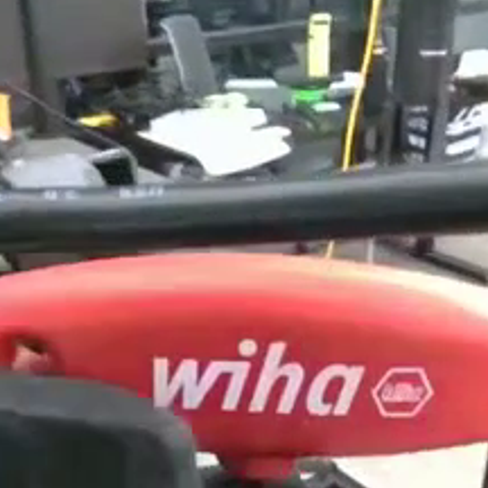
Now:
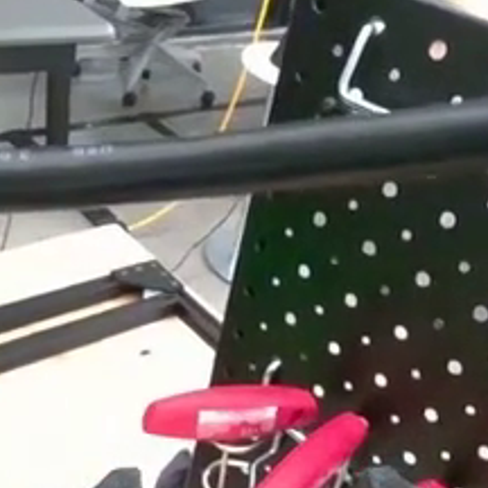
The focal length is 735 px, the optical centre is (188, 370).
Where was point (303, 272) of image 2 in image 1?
out of view
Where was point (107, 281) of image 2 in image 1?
hidden
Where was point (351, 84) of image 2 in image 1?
out of view
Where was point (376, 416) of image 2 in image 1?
out of view
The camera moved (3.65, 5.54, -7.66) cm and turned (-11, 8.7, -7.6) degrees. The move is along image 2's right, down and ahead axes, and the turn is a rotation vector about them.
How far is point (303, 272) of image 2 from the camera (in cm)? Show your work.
Match in image 1: out of view, so can't triangulate
Depth ≈ 32.9 cm
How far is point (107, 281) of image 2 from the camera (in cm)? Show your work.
Match in image 1: hidden, so can't triangulate
Depth ≈ 81.4 cm
